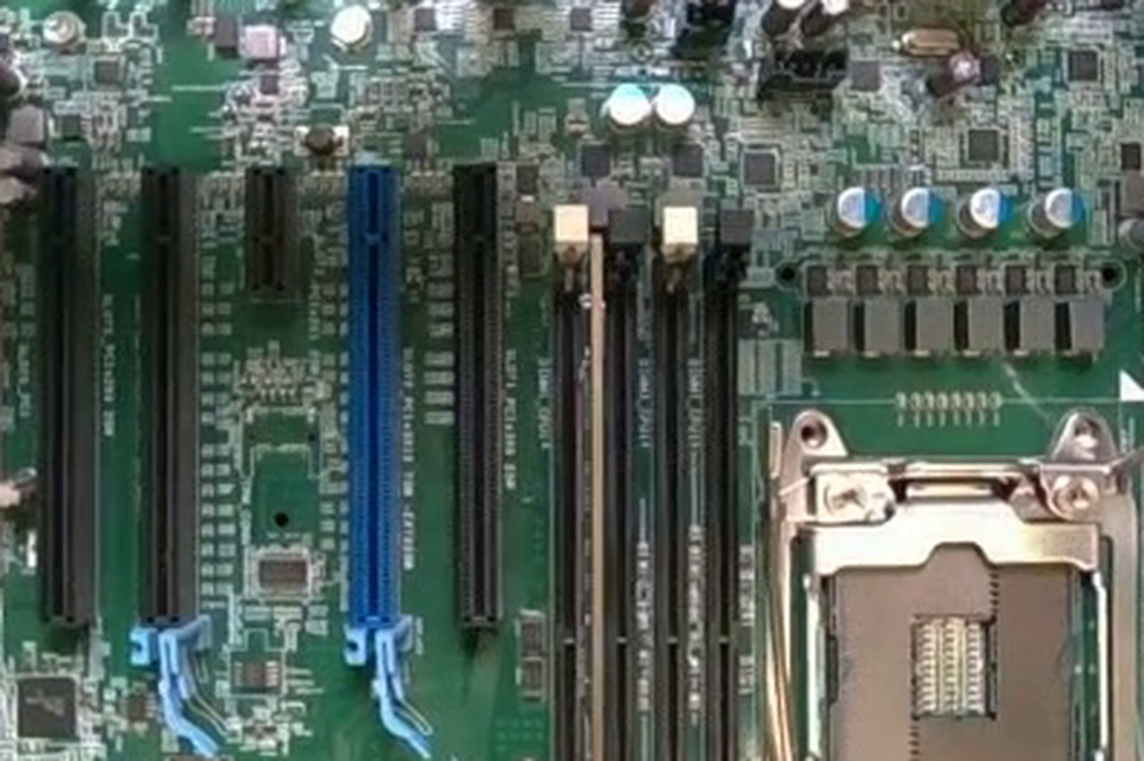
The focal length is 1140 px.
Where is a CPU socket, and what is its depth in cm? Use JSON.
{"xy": [955, 707], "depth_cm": 22.9}
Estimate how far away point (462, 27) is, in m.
0.232
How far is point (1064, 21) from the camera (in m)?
0.233
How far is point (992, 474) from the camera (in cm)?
22.8
